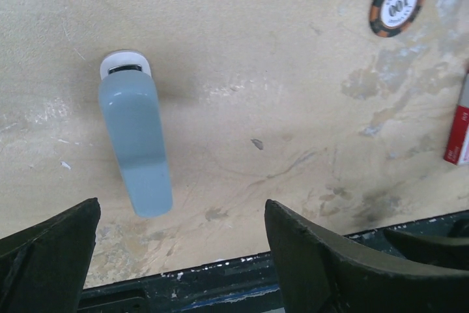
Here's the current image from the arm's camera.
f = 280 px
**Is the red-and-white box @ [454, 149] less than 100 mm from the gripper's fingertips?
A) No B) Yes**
A

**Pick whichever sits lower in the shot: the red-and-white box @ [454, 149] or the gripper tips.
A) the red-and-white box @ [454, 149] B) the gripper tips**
B

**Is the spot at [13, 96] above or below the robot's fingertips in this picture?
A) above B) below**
A

